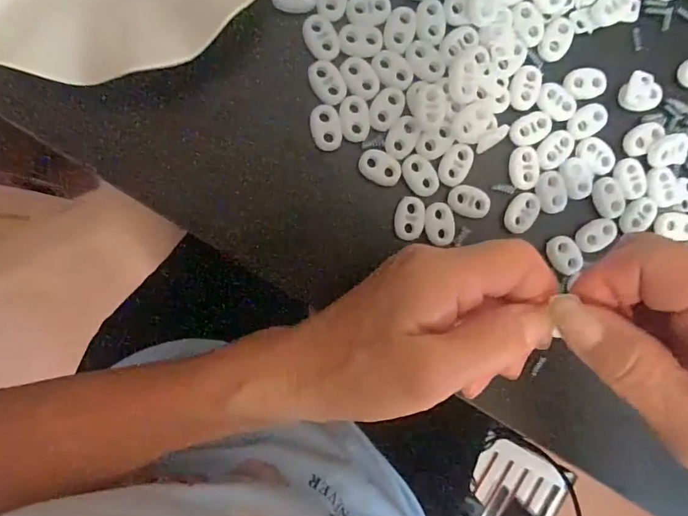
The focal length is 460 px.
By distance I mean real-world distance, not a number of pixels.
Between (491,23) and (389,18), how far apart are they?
53 mm

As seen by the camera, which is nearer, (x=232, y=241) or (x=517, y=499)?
(x=232, y=241)

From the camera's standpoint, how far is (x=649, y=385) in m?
0.163

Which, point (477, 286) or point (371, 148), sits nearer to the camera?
point (477, 286)

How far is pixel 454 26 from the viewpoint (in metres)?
0.245

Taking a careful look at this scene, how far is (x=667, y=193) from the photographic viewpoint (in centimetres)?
26.2

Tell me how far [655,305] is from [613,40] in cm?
16.6

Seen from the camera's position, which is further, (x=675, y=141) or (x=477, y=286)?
(x=675, y=141)

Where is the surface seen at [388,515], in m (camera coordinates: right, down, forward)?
(0.030, 0.179, 0.315)

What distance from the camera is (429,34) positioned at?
24.2 cm

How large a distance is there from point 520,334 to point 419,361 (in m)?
0.041

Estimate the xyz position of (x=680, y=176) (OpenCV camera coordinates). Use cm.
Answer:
(19.0, -4.6, 27.2)

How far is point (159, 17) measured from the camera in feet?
0.710

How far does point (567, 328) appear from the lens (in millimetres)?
182

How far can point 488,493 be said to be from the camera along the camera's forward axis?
0.725 m

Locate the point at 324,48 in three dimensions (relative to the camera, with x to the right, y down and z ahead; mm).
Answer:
(-10, -104, 234)

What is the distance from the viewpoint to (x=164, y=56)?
20.9 centimetres

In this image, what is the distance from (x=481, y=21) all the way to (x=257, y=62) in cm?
11.6

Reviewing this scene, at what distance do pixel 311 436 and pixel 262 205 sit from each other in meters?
0.168

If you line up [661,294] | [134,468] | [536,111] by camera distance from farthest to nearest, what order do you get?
1. [536,111]
2. [134,468]
3. [661,294]

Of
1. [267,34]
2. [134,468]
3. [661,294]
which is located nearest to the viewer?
[661,294]

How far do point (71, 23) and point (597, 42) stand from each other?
0.264 meters

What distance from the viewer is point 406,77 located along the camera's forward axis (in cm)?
24.1
